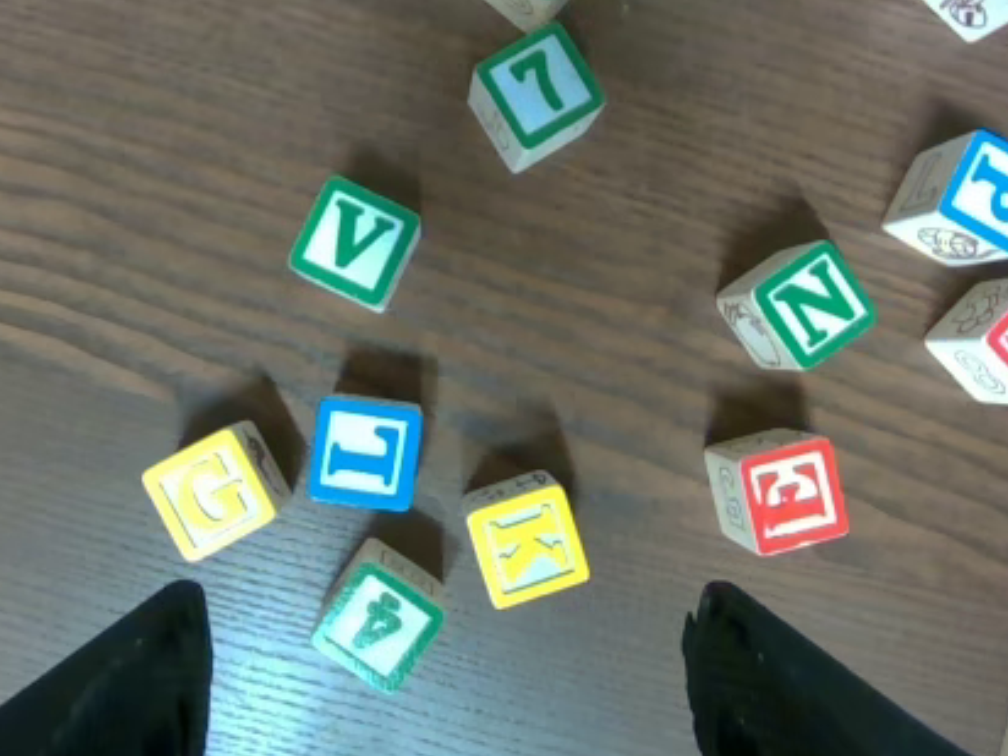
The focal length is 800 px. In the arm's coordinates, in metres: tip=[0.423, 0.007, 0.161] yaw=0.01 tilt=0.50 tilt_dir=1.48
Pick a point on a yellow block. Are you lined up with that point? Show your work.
Yellow block: pixel (522, 529)
Where the gripper would land: (414, 483)
Offset right in the picture ≈ 0.032 m
Offset up in the picture ≈ -0.013 m
Picture right, in the arm's axes = (cos(yaw), sin(yaw)) = (cos(0.01), sin(0.01)) = (1.000, 0.010)
Picture up, in the arm's axes = (-sin(yaw), cos(yaw)) = (-0.010, 1.000)
Move = offset right × picture right + offset up × picture up = 0.032 × (1.000, 0.010) + (-0.013) × (-0.010, 1.000) = (0.032, -0.013) m
New position = tip + move = (0.423, 0.007) + (0.032, -0.013) = (0.455, -0.006) m
Length of the move = √(0.032² + (-0.013)²) = 0.035 m
Lined up (within 0.02 m)? 0.035 ≥ 0.02, so no
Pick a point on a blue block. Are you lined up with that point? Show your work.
Blue block: pixel (365, 461)
Where the gripper would land: (414, 483)
Offset right in the picture ≈ -0.014 m
Offset up in the picture ≈ 0.006 m
Picture right, in the arm's axes = (cos(yaw), sin(yaw)) = (cos(0.01), sin(0.01)) = (1.000, 0.010)
Picture up, in the arm's axes = (-sin(yaw), cos(yaw)) = (-0.010, 1.000)
Move = offset right × picture right + offset up × picture up = -0.014 × (1.000, 0.010) + 0.006 × (-0.010, 1.000) = (-0.014, 0.006) m
New position = tip + move = (0.423, 0.007) + (-0.014, 0.006) = (0.409, 0.013) m
Length of the move = √((-0.014)² + 0.006²) = 0.015 m
Lined up (within 0.02 m)? 0.015 < 0.02, so yes
